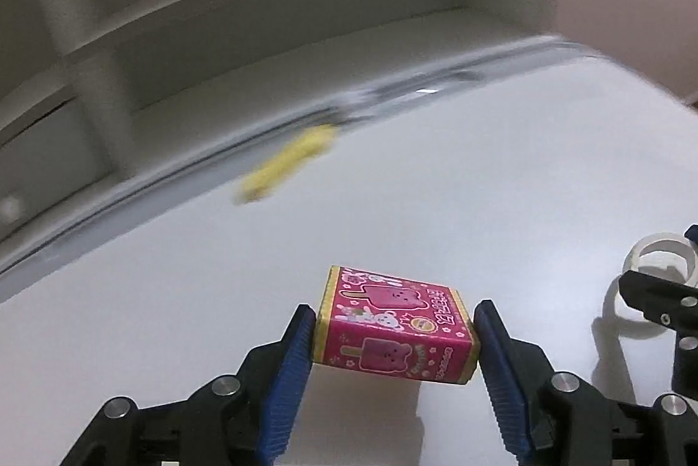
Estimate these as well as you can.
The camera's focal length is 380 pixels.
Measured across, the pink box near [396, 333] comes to 0.047 m.
